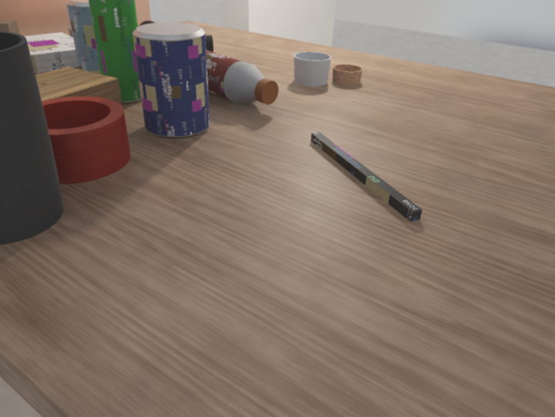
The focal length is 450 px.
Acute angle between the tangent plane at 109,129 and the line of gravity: 0 degrees
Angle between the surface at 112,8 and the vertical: 0 degrees
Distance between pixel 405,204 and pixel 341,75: 0.364 m
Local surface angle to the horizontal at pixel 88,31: 90 degrees
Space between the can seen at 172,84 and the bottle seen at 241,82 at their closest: 0.052 m
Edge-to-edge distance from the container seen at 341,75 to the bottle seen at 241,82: 0.144 m
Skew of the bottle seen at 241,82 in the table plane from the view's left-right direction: 45 degrees
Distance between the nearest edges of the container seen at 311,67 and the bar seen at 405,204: 0.199 m
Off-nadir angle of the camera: 58 degrees
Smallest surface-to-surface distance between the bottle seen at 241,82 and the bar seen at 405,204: 0.094 m
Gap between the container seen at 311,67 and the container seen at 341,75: 0.007 m
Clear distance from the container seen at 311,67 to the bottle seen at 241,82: 0.093 m
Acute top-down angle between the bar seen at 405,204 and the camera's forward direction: 26 degrees
